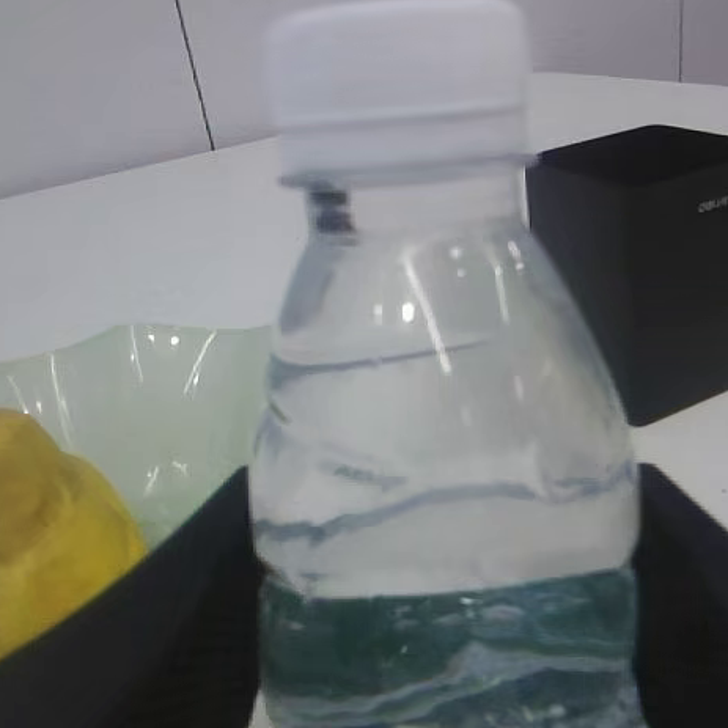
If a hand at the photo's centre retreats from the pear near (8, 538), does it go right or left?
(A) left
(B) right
(B) right
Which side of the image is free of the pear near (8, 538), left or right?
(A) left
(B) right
(B) right
